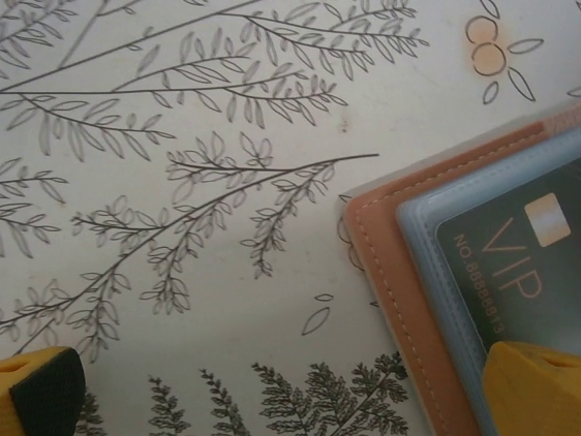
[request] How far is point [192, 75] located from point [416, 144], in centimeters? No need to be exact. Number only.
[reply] 6
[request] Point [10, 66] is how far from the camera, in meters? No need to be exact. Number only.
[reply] 0.10
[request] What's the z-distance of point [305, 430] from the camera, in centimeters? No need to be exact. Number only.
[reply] 10
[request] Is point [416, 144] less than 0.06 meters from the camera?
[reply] no
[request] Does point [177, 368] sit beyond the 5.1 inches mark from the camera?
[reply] no
